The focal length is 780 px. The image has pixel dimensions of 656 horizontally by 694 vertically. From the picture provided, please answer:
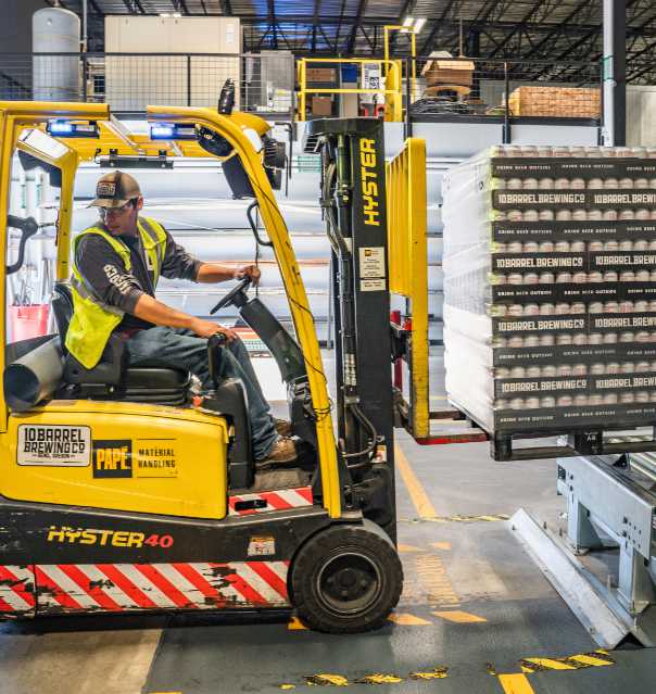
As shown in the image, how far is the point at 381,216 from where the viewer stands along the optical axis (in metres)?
3.91

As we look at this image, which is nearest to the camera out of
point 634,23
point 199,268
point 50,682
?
point 50,682

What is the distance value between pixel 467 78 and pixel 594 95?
87.4 inches

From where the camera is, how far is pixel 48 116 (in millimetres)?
3502

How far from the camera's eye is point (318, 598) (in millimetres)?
3773

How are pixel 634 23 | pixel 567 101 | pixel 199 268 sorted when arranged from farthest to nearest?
pixel 634 23, pixel 567 101, pixel 199 268

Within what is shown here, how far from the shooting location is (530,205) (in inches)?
143

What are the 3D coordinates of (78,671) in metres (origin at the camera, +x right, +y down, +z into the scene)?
(-1.14, 1.49, 3.55)

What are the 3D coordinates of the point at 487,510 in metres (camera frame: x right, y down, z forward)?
(1.22, 1.26, 5.95)

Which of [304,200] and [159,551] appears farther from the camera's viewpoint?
[304,200]

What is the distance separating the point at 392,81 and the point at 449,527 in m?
10.8

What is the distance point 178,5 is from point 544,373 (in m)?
18.8

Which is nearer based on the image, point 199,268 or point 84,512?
point 84,512

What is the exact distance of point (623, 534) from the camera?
13.3 ft

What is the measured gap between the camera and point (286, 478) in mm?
3936

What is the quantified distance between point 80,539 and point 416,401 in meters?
1.80

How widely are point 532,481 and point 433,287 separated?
8011mm

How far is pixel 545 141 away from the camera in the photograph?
13.5 m

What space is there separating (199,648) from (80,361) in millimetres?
1507

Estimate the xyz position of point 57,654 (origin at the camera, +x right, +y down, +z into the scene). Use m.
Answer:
(-1.30, 1.47, 3.72)

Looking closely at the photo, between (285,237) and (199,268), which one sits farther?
(199,268)

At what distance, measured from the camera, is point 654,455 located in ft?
15.6

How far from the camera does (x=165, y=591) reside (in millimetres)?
3707
